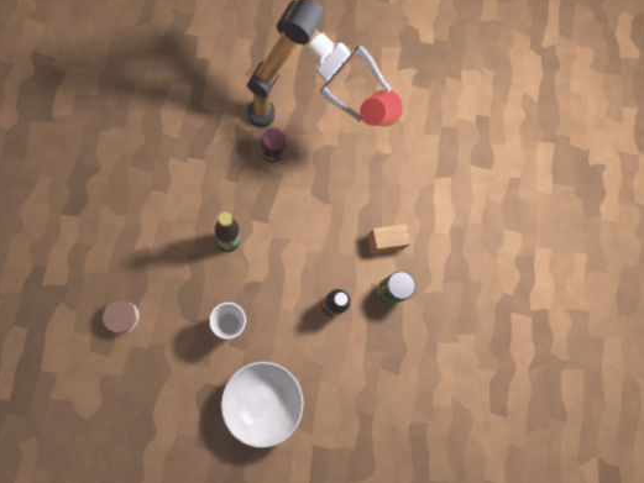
What's the 3D distance the cup at (228,320) to the bottle at (335,303), in feet? Return JSON.
Answer:
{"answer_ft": 1.0}
How far do you reckon the can at (120,316) is from the block at (388,239), in feet? Return JSON.
Answer:
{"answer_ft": 2.3}
Determine the distance from the spot at pixel (334,58) to the spot at pixel (251,430). Use feet. Return JSON.
Answer:
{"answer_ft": 3.0}
Roughly how far is the spot at pixel (282,387) from the spot at pixel (354,245) in the actual scene, in feet? Return JSON.
Answer:
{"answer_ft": 1.4}
what depth is the spot at pixel (334,58) at
Use feet. Return JSON.
Answer:
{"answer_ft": 4.0}
Find the depth of the bottle at (335,303). Use feet. Return JSON.
Answer:
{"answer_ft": 4.3}
depth of the block at (388,239)
Use feet. Return JSON.
Answer:
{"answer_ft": 4.7}
